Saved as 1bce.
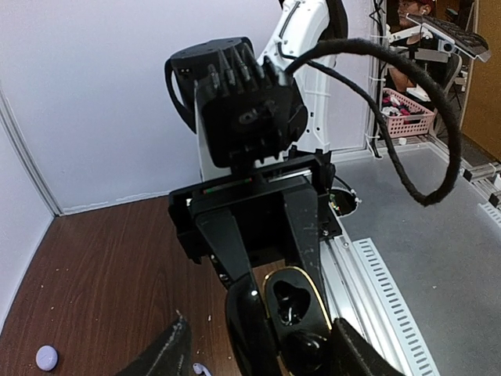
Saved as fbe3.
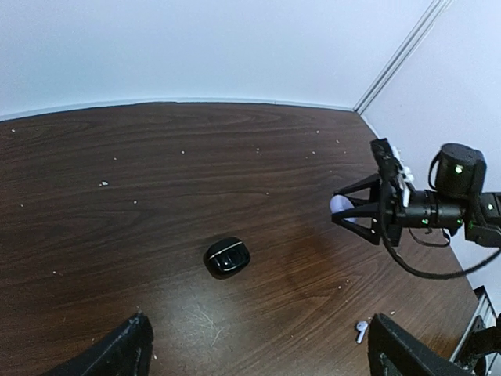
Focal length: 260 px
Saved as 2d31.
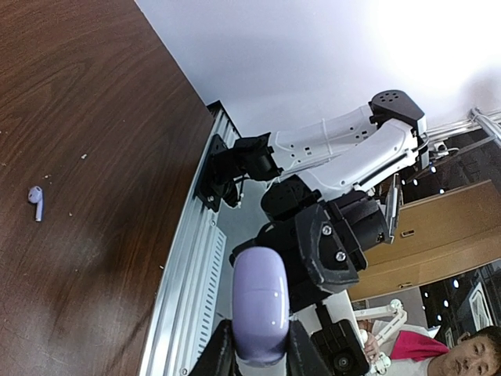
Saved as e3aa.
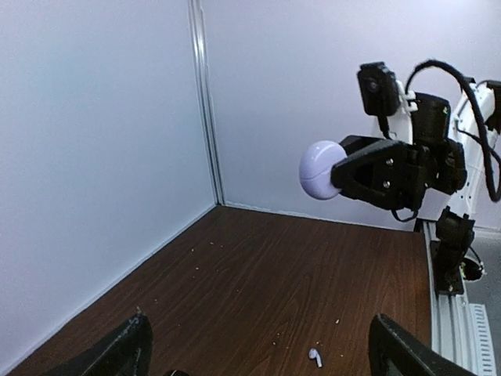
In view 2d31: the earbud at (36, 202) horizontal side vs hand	Left.
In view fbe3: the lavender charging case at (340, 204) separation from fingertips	318 millimetres.
